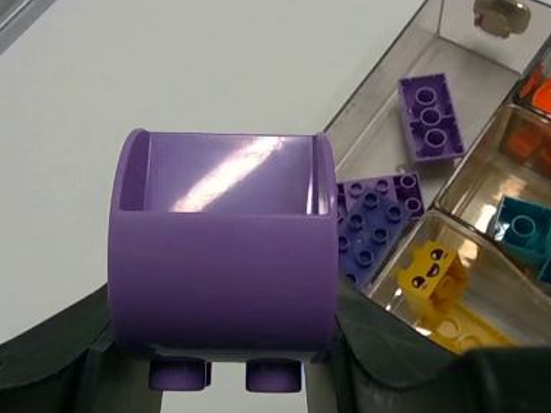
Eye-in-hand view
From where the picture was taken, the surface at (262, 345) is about 3.2 in away.
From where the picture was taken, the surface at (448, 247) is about 12.2 in away.
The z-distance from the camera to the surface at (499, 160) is 14.7 in.
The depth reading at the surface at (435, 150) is 14.3 in.
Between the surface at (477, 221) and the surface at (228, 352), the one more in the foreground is the surface at (228, 352).
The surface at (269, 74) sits 16.9 in from the camera.
